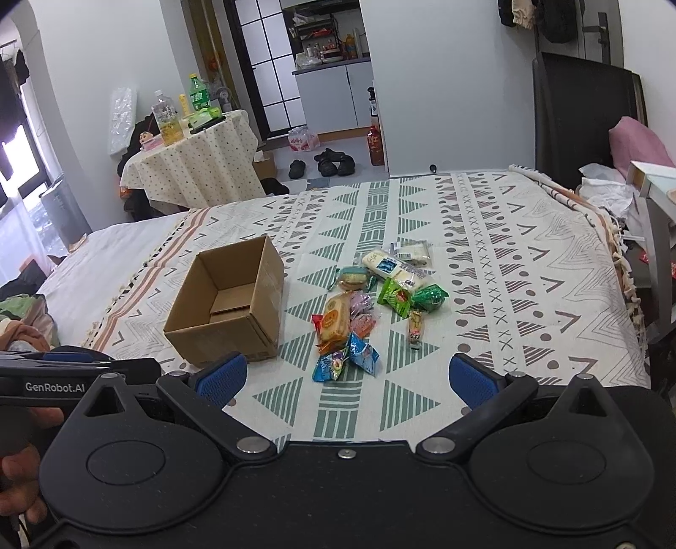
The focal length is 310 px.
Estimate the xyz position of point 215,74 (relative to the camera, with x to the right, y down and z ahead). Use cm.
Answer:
(-142.3, -221.3, 268.3)

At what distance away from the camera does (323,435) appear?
347mm

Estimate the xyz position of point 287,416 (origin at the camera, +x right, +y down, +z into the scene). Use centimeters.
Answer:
(-7.6, 17.9, 37.4)

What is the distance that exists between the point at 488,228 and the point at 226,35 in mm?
3534

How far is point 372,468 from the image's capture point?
0.051 m

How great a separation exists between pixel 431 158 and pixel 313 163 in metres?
1.018

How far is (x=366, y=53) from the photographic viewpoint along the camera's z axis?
8.218 feet

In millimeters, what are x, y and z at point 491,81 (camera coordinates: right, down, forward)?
(760, -1035, 1296)

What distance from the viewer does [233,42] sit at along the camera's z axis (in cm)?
253.0

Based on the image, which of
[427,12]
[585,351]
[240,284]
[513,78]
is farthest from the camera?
[513,78]

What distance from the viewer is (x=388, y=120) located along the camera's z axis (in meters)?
1.606

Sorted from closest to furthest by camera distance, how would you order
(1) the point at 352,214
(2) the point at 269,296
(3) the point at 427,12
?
1. (2) the point at 269,296
2. (1) the point at 352,214
3. (3) the point at 427,12

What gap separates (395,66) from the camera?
4.563 feet

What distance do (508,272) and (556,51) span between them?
1305 millimetres

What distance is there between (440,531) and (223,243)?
81.7 centimetres

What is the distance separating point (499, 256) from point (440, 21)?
1.423 metres

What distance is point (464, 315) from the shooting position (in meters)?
0.431

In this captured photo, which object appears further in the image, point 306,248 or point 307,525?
point 306,248

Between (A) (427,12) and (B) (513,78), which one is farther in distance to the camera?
(B) (513,78)

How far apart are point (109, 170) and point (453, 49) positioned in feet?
6.749

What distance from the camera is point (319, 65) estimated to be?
2.346 metres

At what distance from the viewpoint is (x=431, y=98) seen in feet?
4.785

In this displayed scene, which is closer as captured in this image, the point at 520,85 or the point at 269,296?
the point at 269,296
